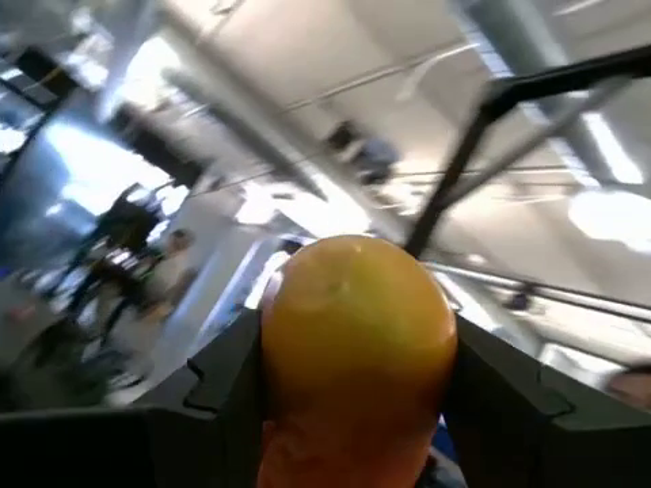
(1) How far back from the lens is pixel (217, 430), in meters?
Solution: 0.06 m
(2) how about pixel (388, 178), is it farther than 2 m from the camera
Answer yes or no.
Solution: yes
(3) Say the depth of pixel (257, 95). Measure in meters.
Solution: 3.96 m
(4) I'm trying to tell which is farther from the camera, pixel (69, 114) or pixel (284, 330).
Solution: pixel (69, 114)
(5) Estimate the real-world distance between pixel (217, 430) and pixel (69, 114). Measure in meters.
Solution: 0.96 m
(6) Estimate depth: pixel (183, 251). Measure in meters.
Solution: 4.64 m
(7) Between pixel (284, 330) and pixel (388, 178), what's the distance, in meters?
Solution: 4.00 m
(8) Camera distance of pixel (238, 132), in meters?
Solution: 4.26 m
